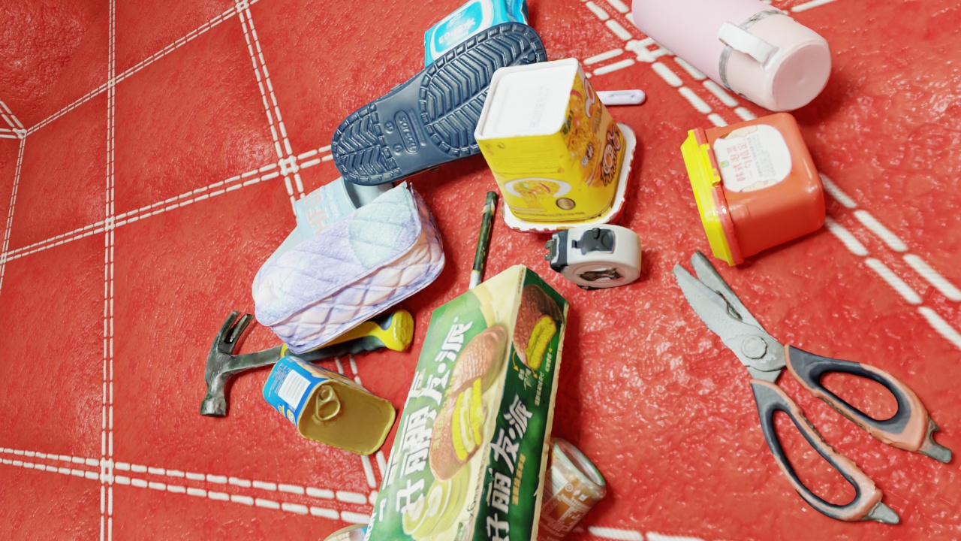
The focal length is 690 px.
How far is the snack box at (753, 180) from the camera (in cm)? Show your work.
Edge pixels: (698, 128), (739, 264)
True size across the line of sight ~ 10.2 cm
Apparent size = sqrt((739 - 698)**2 + (264 - 128)**2) = 142 px
Distance from the camera = focal length * true size / apparent size = 690 * 10.2 / 142 = 49.6 cm
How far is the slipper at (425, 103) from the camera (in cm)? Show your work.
Edge pixels: (342, 177), (544, 46)
True size across the line of sight ~ 25.2 cm
Apparent size = sqrt((544 - 342)**2 + (177 - 46)**2) = 241 px
Distance from the camera = focal length * true size / apparent size = 690 * 25.2 / 241 = 72.1 cm
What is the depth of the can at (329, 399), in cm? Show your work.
Edge pixels: (265, 383), (388, 433)
True size across the line of sight ~ 12.8 cm
Apparent size = sqrt((388 - 265)**2 + (433 - 383)**2) = 133 px
Distance from the camera = focal length * true size / apparent size = 690 * 12.8 / 133 = 66.4 cm
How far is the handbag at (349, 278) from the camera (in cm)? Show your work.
Edge pixels: (257, 320), (435, 221)
True size across the line of sight ~ 21.0 cm
Apparent size = sqrt((435 - 257)**2 + (320 - 221)**2) = 204 px
Distance from the camera = focal length * true size / apparent size = 690 * 21.0 / 204 = 71.0 cm
